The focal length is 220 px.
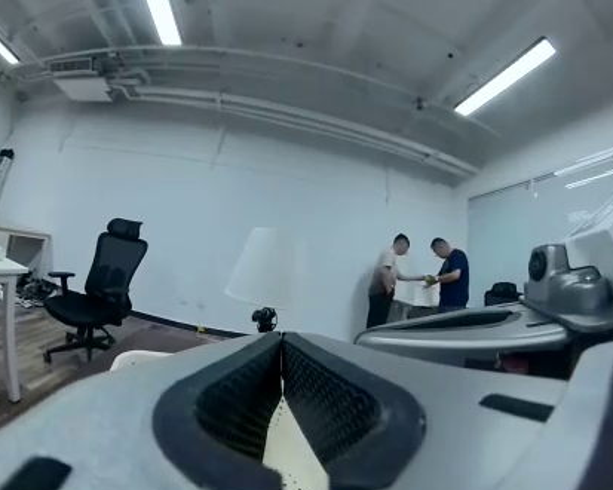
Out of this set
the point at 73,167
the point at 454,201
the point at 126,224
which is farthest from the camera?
the point at 454,201

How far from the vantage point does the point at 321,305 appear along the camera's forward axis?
2.83 metres

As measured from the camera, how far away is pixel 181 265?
8.039 ft

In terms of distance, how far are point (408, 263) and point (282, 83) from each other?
10.321 ft

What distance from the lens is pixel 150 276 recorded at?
234.5 cm

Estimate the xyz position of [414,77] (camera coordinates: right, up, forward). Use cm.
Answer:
(161.4, 231.5, 255.7)

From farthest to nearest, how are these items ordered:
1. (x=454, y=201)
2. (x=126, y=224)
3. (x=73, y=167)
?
(x=454, y=201)
(x=73, y=167)
(x=126, y=224)

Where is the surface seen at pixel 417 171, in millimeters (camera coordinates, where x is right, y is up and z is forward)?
(1804, 1139, 3321)

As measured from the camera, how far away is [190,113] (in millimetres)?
2566

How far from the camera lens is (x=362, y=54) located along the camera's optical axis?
2332 mm

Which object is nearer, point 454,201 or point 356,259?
point 356,259

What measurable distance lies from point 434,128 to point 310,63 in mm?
2450

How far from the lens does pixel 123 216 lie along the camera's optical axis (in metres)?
2.28

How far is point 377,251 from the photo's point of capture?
3042 millimetres

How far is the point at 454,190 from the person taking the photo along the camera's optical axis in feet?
11.17

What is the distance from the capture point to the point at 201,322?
2475 mm

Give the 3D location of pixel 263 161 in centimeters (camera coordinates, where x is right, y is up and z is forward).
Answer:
(-55.6, 110.7, 276.7)

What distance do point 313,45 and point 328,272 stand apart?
9.823 ft

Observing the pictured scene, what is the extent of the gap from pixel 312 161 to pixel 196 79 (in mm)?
2063

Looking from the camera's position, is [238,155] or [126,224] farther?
[238,155]

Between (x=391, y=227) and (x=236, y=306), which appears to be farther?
(x=391, y=227)

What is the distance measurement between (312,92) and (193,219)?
7.909 ft

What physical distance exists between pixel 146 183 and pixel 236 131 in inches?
55.62
